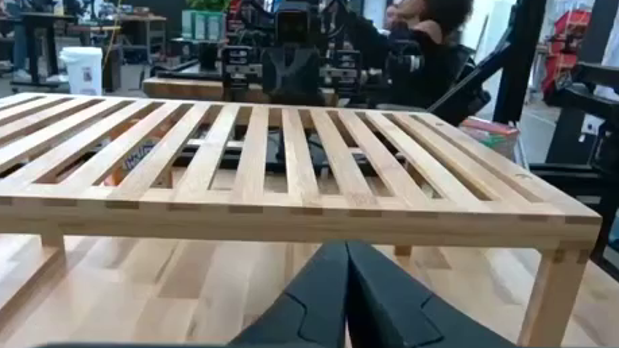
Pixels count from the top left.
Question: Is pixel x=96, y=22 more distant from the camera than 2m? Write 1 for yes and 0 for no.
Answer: 1

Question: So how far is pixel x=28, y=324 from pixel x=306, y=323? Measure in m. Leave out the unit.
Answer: 0.391

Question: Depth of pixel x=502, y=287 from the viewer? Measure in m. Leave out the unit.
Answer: 0.459

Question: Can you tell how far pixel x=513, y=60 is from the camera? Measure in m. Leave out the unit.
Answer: 0.712

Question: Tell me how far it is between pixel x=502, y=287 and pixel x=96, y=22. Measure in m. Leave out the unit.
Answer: 5.278

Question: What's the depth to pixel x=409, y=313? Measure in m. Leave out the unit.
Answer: 0.066

